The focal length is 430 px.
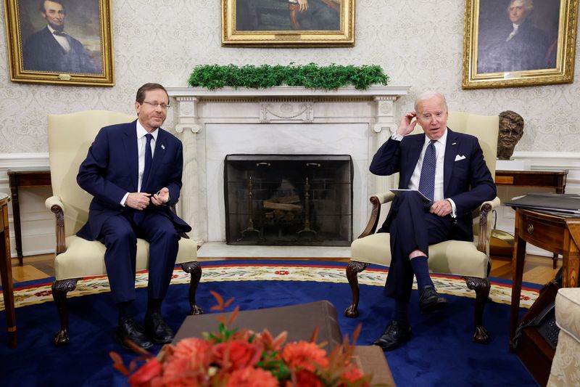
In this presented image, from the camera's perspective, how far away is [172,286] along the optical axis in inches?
134

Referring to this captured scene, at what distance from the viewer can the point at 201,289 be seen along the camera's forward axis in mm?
3320

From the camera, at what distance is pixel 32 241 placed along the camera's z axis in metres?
4.42

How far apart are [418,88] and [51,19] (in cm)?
397

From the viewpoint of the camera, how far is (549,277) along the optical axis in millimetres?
3668

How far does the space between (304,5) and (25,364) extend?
422cm

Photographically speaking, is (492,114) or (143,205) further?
(492,114)

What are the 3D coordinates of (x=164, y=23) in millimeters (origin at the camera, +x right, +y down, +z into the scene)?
(-1411, -1902, 4789)

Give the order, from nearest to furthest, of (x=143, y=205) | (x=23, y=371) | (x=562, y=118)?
(x=23, y=371)
(x=143, y=205)
(x=562, y=118)

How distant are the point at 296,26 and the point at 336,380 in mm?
4587

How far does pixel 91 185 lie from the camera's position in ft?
8.45

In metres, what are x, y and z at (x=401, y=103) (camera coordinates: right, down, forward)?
(1.26, -1.01, 4.82)

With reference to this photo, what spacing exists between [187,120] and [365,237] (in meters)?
2.74

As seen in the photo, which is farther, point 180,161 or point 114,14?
point 114,14

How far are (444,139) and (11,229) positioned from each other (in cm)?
426

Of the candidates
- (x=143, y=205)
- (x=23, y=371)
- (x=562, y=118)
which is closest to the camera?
(x=23, y=371)

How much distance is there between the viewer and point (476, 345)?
238cm

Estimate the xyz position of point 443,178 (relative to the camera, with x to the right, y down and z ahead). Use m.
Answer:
(0.97, -0.09, 2.69)

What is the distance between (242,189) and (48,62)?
2415 mm

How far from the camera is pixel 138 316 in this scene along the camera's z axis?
2.80 m

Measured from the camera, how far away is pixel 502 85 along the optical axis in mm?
4496

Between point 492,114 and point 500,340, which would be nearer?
point 500,340

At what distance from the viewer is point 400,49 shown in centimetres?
477
